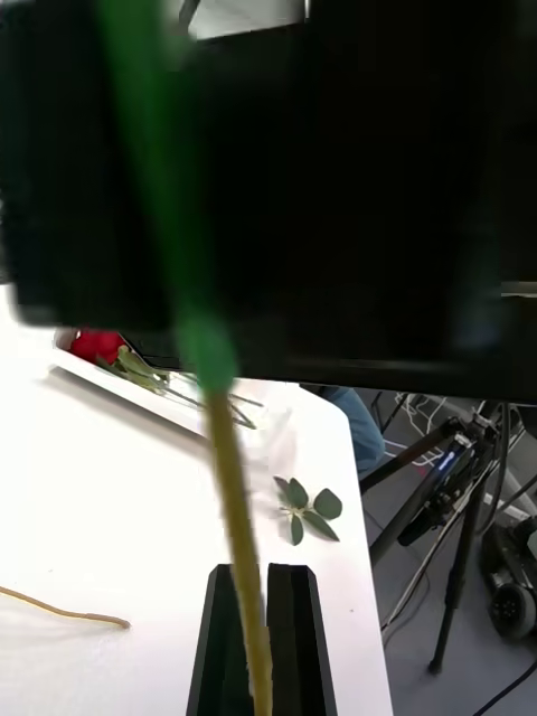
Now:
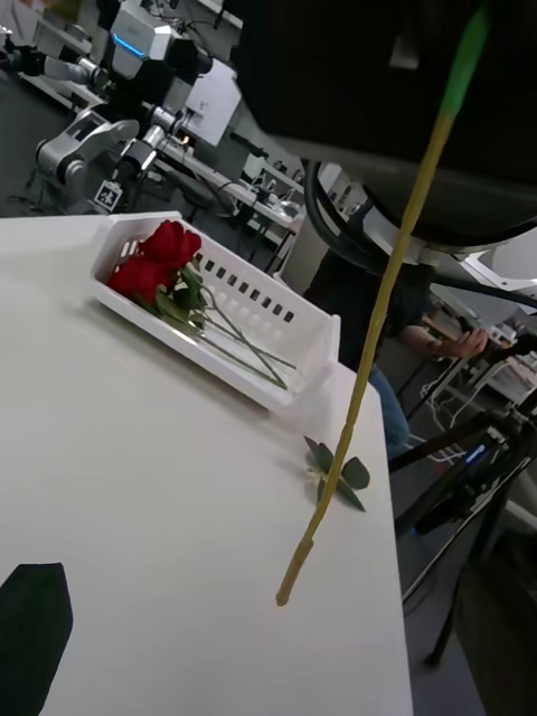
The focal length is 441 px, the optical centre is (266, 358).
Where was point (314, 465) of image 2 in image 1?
[286, 503]
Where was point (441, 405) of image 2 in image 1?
[416, 409]
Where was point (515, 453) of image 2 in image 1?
[481, 458]
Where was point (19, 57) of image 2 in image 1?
out of view
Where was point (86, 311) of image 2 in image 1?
[51, 379]
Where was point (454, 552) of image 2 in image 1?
[444, 554]
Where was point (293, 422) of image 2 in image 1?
[264, 461]
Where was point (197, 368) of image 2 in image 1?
[165, 421]
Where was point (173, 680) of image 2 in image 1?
out of view
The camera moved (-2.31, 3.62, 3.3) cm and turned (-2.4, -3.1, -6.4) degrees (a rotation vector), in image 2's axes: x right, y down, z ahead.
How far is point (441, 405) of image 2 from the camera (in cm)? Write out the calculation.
Match in image 1: (416, 409)
Lens distortion: small
With the camera's turn undone = (416, 409) rotated by (2.4, 3.1, 6.4) degrees = (437, 409)
Parallax in x = 437 − 441 = -4 px, too small to triangulate
Estimated depth ≈ 395.2 cm
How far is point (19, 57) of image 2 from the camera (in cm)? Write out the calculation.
Match in image 1: out of view, so can't triangulate
Estimated depth ≈ 162.9 cm
